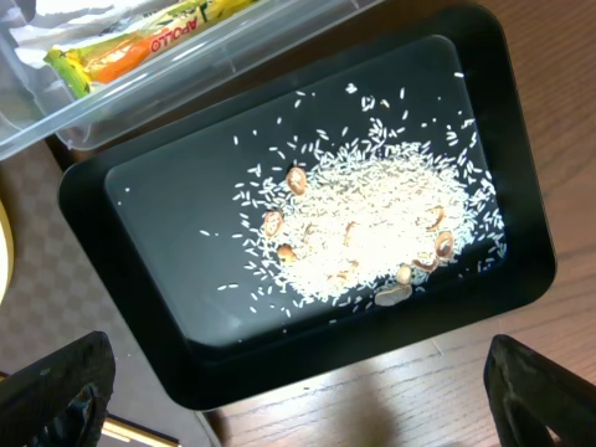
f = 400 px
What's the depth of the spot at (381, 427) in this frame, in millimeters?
337
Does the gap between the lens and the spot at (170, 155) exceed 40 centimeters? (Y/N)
N
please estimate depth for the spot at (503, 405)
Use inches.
3.4
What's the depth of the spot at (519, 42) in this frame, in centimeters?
25.1
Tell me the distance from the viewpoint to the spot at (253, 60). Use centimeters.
24.9
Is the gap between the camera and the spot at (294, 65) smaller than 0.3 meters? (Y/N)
Y
